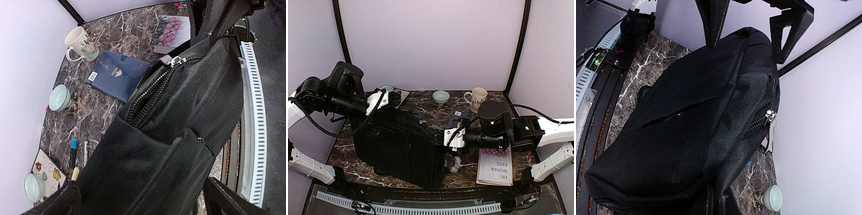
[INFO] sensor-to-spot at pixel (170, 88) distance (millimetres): 104
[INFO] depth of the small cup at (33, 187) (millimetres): 462
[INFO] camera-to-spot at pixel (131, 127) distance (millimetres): 98
